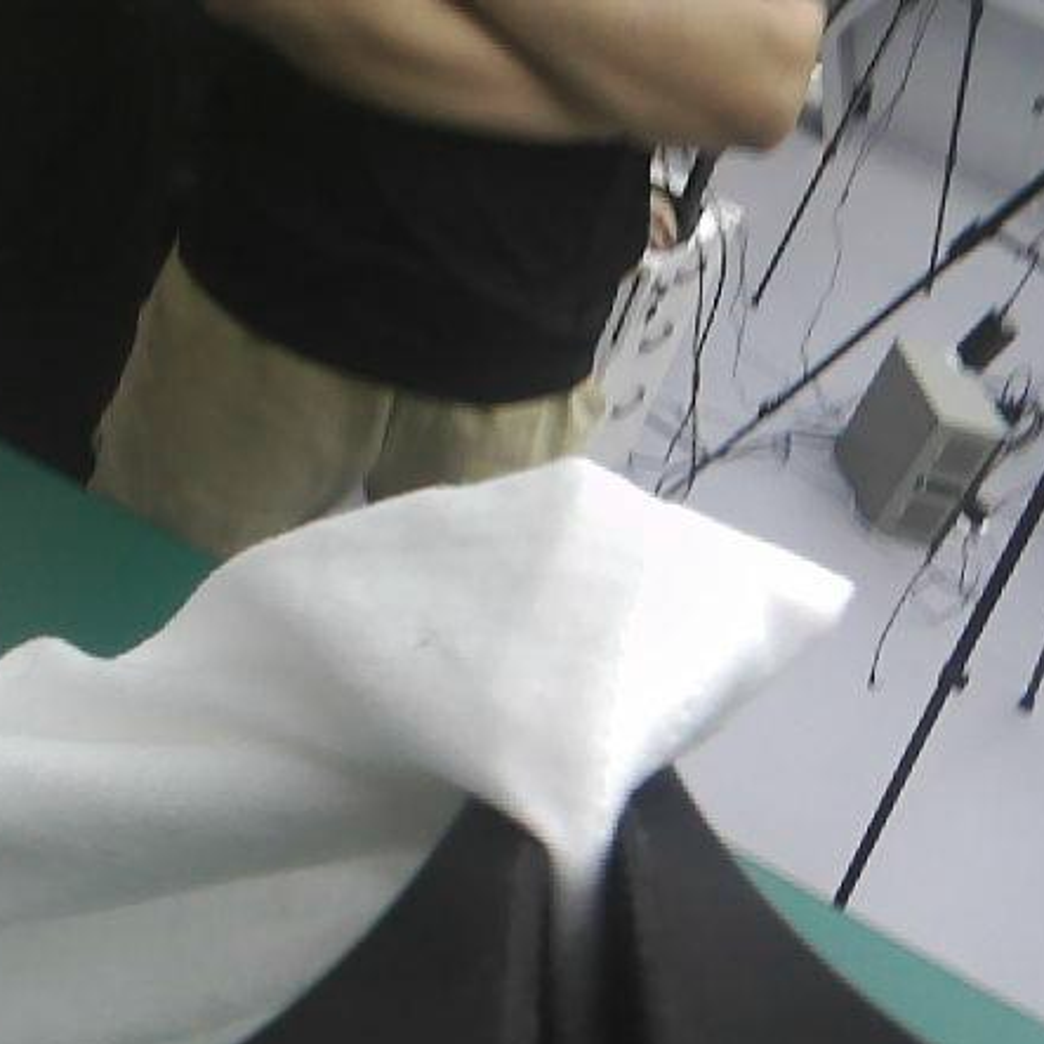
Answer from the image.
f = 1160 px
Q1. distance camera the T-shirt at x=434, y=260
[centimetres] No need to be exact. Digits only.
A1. 86

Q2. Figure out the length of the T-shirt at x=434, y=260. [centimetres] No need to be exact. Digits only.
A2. 33

